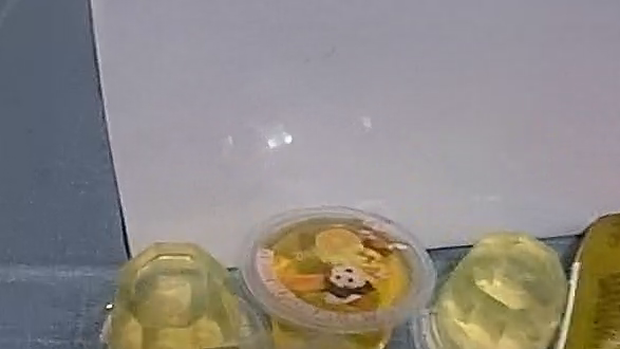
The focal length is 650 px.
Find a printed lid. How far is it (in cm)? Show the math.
Pixel: (324, 269)
Edge pixels: (242, 271), (434, 271)
Size in pixels = 434 - 242 = 192 px
Actual size ≈ 4.8 cm
Distance from the camera = focal length * actual size / size in pixels = 650 * 4.8 / 192 = 16.2 cm
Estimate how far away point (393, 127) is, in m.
0.159
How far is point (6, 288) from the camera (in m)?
0.182
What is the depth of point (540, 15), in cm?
13.8
